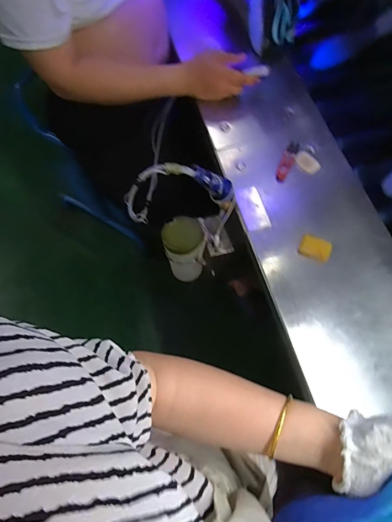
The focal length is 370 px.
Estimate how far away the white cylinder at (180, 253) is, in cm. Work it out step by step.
Edges: (177, 216), (194, 280)
Physical size ≈ 13.1 cm
Size in the image = √((194 - 177)² + (280 - 216)²) = 66 px
Distance from the camera = focal length × physical size / size in the image = 370 × 13.1 / 66 = 73.4 cm
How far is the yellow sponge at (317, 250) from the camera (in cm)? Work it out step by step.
Edges: (300, 242), (331, 254)
Physical size ≈ 5.5 cm
Size in the image = √((331 - 300)² + (254 - 242)²) = 33 px
Distance from the camera = focal length × physical size / size in the image = 370 × 5.5 / 33 = 61.7 cm
